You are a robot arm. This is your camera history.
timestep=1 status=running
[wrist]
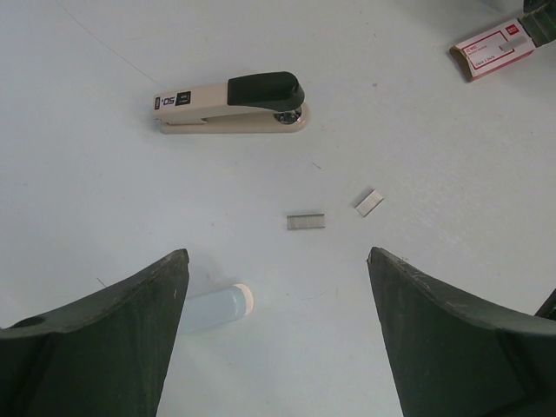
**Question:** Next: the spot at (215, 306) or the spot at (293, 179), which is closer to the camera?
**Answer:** The spot at (215, 306).

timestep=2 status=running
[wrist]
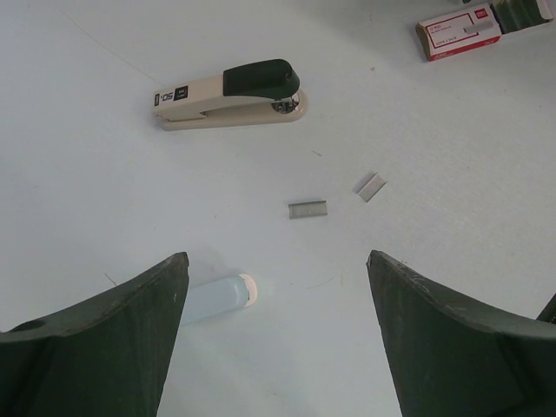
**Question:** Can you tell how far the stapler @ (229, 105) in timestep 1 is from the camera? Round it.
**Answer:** Roughly 30 cm.

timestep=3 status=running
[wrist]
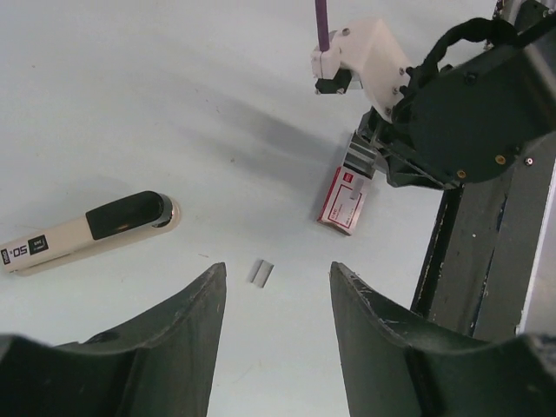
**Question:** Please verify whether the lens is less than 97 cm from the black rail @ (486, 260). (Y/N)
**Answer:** Y.

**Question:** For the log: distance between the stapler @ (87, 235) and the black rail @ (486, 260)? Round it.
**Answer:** Roughly 43 cm.

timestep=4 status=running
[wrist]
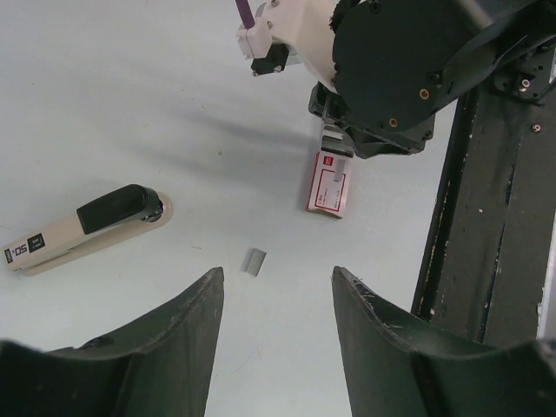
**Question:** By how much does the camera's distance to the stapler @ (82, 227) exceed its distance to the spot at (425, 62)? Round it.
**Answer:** Roughly 16 cm.

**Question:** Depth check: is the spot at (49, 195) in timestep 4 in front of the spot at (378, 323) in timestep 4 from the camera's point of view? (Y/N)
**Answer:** N.

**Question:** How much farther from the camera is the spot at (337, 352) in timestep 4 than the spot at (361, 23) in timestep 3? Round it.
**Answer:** 9 cm.

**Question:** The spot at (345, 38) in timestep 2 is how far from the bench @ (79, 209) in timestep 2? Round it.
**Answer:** Roughly 33 cm.

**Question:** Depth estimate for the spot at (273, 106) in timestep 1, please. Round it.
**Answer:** Roughly 30 cm.

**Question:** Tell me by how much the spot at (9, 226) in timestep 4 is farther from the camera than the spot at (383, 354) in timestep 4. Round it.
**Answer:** Roughly 25 cm.

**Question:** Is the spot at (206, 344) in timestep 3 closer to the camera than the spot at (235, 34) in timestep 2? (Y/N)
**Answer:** Y.

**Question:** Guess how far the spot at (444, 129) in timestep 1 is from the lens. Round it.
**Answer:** Roughly 33 cm.

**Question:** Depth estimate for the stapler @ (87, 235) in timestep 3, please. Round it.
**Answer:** Roughly 28 cm.

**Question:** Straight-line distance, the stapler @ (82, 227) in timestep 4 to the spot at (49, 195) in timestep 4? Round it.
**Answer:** Roughly 9 cm.

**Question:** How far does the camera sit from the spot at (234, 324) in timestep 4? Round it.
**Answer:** Roughly 33 cm.

